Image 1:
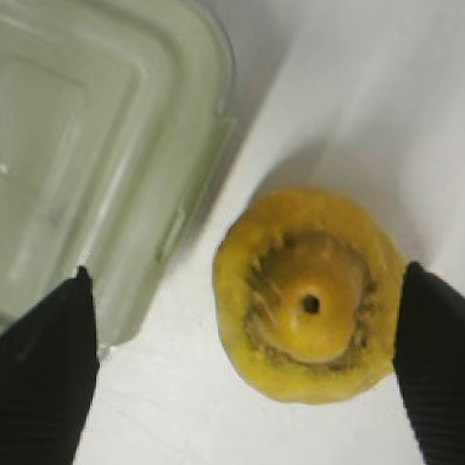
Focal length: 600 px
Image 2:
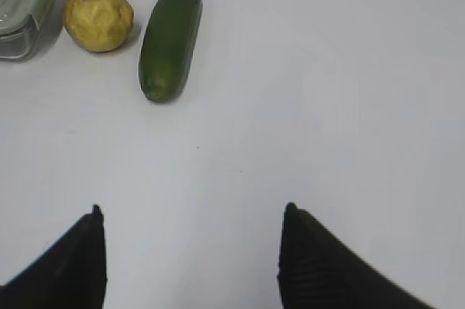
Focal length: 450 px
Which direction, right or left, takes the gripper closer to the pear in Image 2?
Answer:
left
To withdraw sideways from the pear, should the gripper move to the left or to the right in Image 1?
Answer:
left
